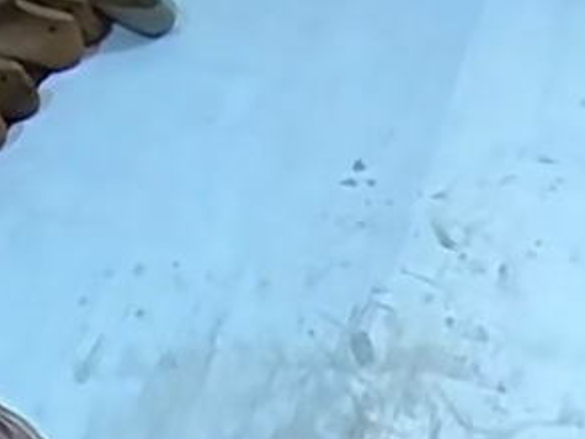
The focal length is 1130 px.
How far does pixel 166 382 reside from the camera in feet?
2.603

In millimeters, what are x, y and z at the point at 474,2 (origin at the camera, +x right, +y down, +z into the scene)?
(171, -204, 1061)

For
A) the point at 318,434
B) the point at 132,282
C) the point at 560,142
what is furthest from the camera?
the point at 560,142

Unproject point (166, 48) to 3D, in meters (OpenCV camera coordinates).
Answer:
(-0.117, -0.159, 1.048)

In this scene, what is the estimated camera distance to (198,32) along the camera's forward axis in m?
1.060

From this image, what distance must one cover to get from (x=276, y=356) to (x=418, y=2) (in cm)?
40.3

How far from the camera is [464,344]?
2.658 feet

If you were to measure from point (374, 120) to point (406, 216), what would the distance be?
0.096 metres

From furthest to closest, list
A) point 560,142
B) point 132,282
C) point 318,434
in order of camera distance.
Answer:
point 560,142 > point 132,282 > point 318,434

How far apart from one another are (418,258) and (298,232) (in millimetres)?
96

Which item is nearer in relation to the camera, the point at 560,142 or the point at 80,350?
the point at 80,350

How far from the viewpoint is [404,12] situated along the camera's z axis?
1.037 meters

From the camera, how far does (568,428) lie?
2.493 feet

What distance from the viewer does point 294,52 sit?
1.018 meters

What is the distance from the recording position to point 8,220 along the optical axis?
91.2cm

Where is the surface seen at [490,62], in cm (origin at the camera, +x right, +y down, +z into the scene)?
(17.5, -13.9, 99.7)

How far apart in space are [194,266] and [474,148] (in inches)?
10.45

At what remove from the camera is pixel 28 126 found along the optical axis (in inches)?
38.88

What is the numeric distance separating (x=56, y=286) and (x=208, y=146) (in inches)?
7.04

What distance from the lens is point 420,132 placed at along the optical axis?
0.945 meters

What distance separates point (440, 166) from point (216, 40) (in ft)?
0.856

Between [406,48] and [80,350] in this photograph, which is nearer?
[80,350]

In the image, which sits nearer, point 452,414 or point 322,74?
point 452,414
